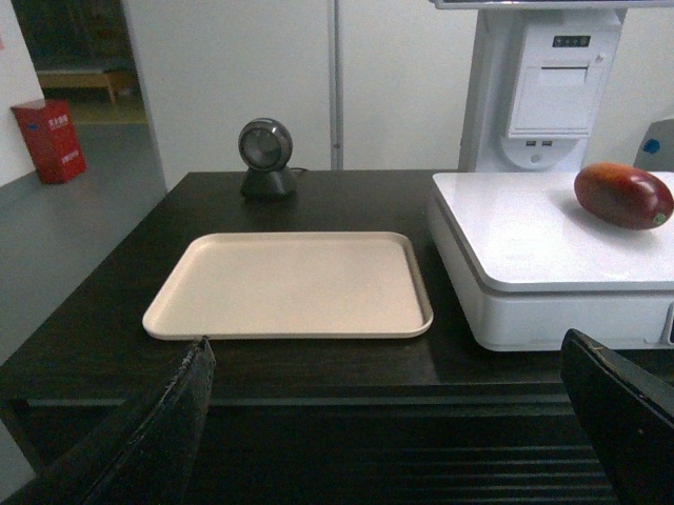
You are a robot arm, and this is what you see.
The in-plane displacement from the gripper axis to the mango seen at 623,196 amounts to 264 mm to the right and 84 mm down.
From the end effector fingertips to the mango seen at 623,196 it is 413 mm.
